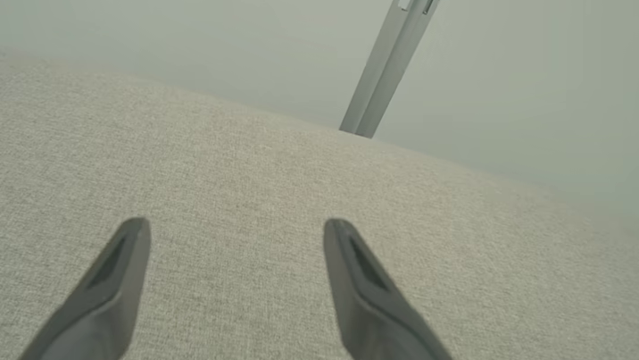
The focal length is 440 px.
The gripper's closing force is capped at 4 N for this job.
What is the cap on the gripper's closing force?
4 N
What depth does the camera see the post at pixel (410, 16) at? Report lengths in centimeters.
Maybe 73.6 cm.
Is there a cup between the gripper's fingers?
No, there is nothing between the gripper's fingers.
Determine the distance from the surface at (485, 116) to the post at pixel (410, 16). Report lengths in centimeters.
approx 24.5 cm
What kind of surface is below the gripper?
It is a plain, light beige surface that looks like fabric.
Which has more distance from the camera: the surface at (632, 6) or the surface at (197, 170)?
It would be the surface at (632, 6).
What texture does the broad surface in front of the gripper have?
A fine, woven-looking, speckled texture
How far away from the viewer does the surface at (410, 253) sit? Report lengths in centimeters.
I'd estimate 29.6 cm.
